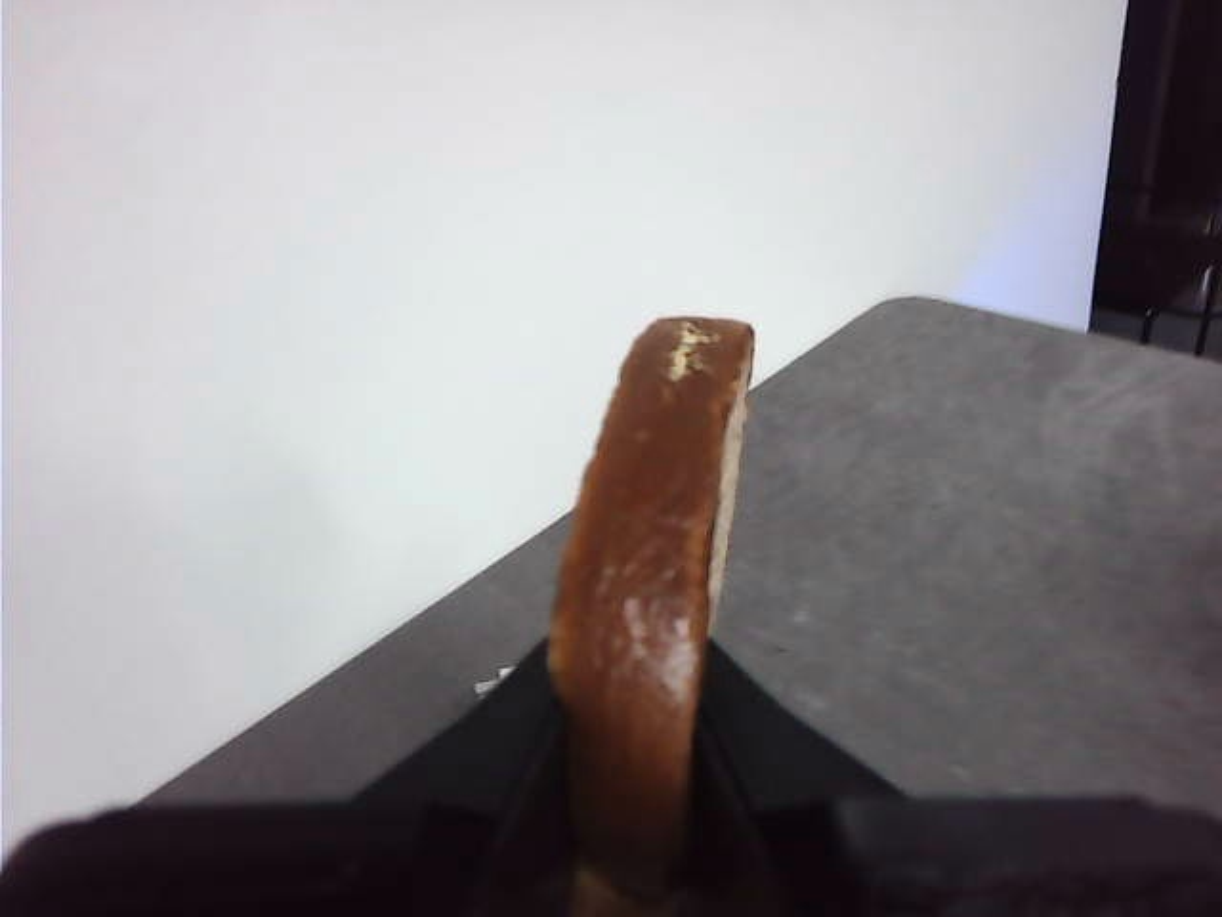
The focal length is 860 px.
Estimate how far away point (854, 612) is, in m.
0.736
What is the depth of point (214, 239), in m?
0.586
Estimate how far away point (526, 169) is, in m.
0.731
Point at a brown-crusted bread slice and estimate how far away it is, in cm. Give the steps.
Pixel: (642, 564)
Endpoints: (558, 591), (711, 613)
Apparent size = sqrt((711 - 558)**2 + (613 - 591)**2) = 155 px
Physical size ~ 1.7 cm
Depth = focal length * physical size / apparent size = 860 * 1.7 / 155 = 9.4 cm
